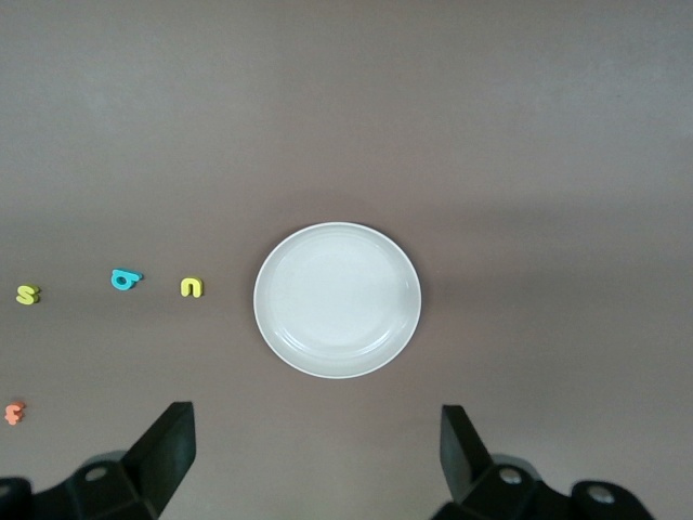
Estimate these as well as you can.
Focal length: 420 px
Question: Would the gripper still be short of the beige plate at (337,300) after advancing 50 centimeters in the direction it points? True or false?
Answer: False.

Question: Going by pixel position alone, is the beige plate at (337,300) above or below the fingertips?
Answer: Above.

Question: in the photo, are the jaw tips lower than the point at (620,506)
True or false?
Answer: False.

